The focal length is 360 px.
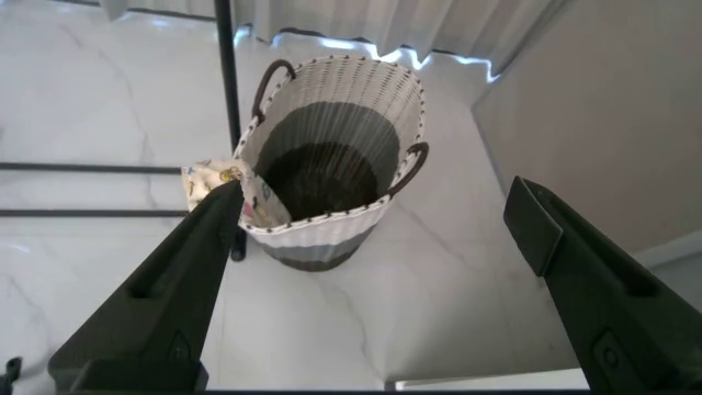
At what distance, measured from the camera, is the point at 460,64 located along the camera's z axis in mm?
1585

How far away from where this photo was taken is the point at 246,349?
882mm

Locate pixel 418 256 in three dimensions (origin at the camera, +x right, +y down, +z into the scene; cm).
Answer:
(21.5, 18.1, 110.2)

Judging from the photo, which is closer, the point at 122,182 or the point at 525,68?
the point at 122,182

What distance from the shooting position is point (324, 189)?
111.4cm

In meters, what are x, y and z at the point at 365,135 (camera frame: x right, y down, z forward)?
(0.047, -0.175, 1.001)

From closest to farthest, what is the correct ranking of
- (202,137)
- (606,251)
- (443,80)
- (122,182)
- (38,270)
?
(606,251) < (38,270) < (122,182) < (202,137) < (443,80)

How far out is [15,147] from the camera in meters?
0.993

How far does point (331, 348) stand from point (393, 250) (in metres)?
0.336

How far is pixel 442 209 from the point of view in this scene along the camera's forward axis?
3.962 ft

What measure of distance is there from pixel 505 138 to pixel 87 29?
155.8 cm

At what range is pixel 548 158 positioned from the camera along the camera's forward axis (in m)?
1.129

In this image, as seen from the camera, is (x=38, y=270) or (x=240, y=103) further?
(x=240, y=103)

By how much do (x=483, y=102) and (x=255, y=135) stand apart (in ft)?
3.594

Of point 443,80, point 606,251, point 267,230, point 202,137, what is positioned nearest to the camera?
point 606,251

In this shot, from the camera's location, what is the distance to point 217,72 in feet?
4.208

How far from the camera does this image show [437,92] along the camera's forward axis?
1.484 metres

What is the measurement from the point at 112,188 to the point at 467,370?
1.116m

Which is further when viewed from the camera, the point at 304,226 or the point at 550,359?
the point at 550,359

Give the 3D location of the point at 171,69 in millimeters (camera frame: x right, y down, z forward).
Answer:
(-627, -453, 1246)

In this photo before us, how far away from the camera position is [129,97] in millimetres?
1155

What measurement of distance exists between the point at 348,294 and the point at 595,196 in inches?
29.11

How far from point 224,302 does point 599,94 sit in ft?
3.828
